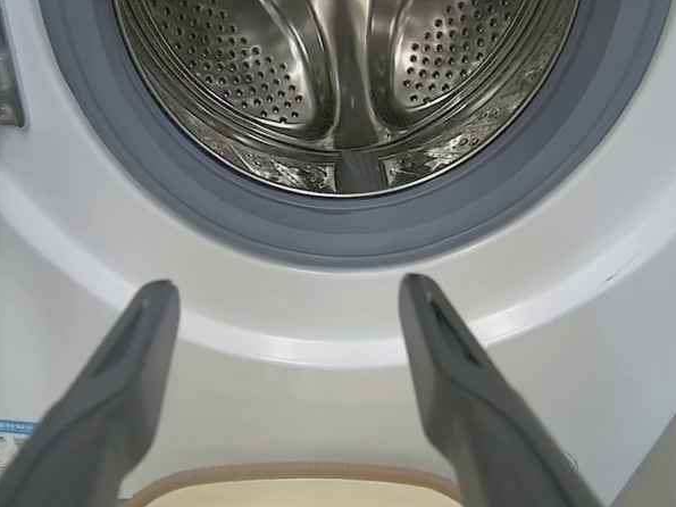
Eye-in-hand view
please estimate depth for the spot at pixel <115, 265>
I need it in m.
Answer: 0.361 m
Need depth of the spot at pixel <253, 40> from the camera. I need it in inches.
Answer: 22.5 in
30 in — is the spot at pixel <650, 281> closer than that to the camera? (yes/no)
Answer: Yes
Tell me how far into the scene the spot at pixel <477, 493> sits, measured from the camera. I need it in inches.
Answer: 3.0 in
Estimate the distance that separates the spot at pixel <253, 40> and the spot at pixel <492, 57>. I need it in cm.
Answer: 25.2 cm
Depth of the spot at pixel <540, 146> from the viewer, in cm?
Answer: 32.9 cm
